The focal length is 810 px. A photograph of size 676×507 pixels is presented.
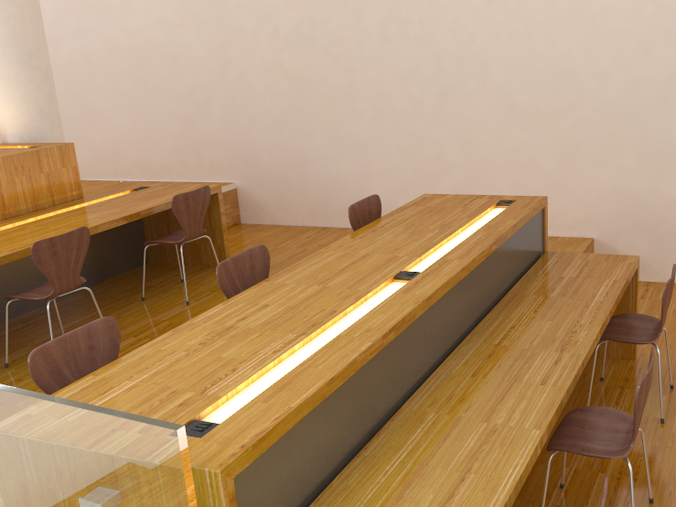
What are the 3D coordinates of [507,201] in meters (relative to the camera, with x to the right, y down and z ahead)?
(0.96, -0.29, 4.56)

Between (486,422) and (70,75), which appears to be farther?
(70,75)

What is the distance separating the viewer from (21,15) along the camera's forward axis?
581 cm

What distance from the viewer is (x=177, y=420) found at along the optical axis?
2.19m

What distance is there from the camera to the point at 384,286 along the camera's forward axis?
3.25 metres

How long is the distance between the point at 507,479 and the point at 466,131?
4219 mm

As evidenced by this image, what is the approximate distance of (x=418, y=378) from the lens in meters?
3.02

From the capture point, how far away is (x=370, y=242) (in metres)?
3.90

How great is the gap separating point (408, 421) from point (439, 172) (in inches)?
153

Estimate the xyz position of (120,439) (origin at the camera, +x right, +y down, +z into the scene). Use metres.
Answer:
(-0.50, 0.43, 1.88)

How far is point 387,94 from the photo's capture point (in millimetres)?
6427

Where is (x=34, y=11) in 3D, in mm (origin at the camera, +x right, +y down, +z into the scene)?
(-2113, -1685, 5890)

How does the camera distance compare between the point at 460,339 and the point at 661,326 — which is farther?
the point at 661,326

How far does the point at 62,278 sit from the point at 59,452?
2390mm

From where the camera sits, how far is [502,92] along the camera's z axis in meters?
5.99

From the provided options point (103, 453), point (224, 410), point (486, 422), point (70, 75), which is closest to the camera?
point (103, 453)

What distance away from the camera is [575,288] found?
3.93 m

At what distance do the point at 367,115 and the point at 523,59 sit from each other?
134cm

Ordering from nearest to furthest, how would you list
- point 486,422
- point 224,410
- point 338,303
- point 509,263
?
point 224,410
point 486,422
point 338,303
point 509,263

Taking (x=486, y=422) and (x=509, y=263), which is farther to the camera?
(x=509, y=263)

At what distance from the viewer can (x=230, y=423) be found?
215 centimetres

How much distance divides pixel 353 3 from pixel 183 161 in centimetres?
222

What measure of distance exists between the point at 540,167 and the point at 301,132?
2.05m
